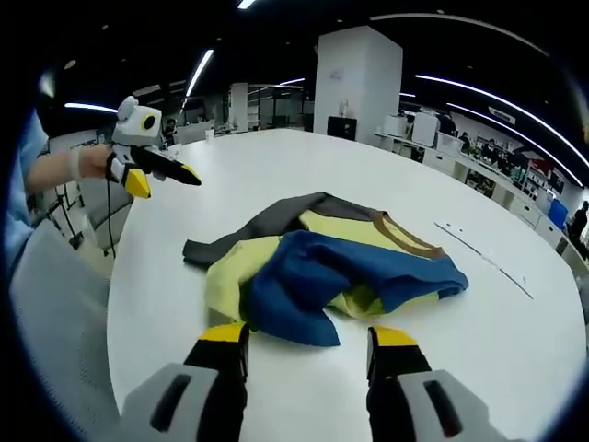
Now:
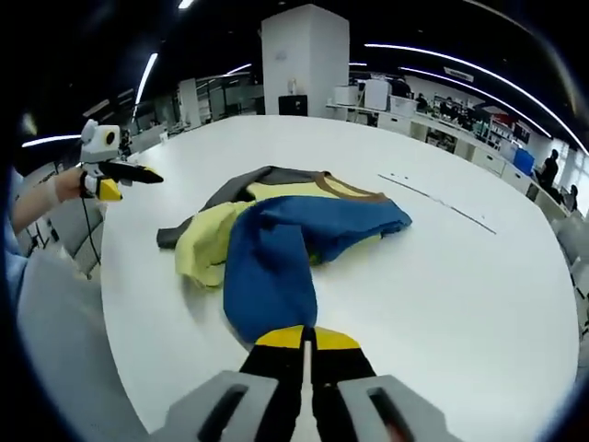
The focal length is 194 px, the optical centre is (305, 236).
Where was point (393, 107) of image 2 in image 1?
[440, 144]
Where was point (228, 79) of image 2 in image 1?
[280, 90]
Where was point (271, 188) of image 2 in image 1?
[326, 220]
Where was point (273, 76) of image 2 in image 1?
[325, 95]
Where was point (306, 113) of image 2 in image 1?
[353, 138]
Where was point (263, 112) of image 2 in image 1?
[311, 130]
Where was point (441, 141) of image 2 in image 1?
[479, 184]
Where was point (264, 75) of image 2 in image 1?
[316, 92]
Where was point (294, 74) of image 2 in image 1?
[347, 96]
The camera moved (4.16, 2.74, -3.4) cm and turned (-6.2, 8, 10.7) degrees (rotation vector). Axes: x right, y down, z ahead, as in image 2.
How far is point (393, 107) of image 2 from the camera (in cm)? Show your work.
Match in image 1: (440, 144)
Lens distortion: too large to triangulate
Depth ~ 167.4 cm
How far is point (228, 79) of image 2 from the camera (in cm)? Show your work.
Match in image 1: (280, 90)
Lens distortion: too large to triangulate
Depth ~ 385.5 cm
